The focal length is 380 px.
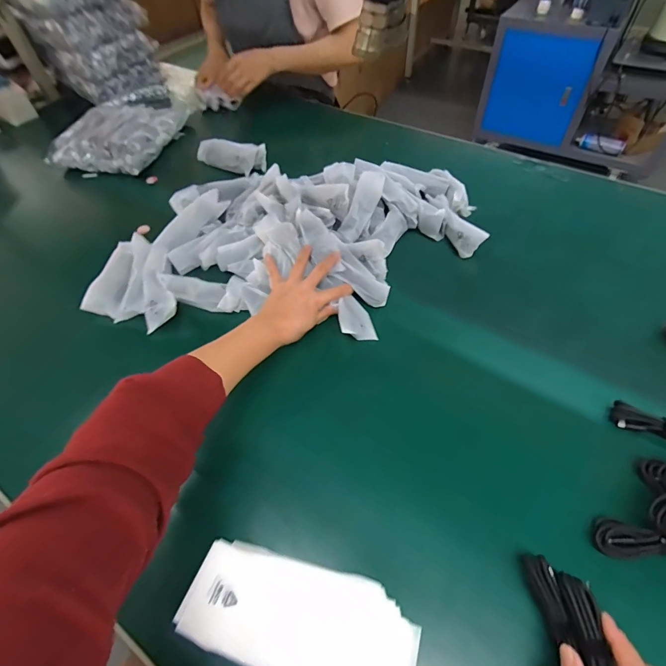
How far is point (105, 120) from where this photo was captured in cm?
81.9

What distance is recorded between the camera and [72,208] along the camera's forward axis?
951mm

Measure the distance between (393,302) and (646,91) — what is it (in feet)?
6.60

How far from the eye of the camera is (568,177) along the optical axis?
778mm

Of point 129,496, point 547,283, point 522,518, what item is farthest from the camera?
point 547,283

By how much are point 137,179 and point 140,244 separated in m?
0.32

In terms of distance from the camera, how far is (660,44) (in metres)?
1.61

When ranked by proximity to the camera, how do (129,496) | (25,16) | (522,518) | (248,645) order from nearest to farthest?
(129,496) < (248,645) < (522,518) < (25,16)

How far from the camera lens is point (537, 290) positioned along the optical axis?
62.2 centimetres

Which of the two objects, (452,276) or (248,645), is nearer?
(248,645)

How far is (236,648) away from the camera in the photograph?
1.108ft

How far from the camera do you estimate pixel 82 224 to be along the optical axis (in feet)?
3.31

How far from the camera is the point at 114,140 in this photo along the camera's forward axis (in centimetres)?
77.9

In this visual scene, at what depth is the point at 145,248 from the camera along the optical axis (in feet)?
2.05

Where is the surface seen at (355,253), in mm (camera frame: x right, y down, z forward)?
(36, -125, 590)

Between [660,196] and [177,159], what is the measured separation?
1002mm

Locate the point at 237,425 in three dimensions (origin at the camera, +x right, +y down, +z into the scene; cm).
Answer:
(-13.0, 12.7, 51.5)

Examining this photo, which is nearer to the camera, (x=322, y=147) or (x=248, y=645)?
(x=248, y=645)

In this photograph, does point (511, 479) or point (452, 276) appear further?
point (452, 276)

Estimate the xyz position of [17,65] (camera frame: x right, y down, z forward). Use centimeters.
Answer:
(-95.4, -80.7, 113.5)

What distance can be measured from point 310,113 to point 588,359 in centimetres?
104.9

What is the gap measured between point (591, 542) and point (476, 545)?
11.3 cm

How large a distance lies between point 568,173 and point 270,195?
2.012ft
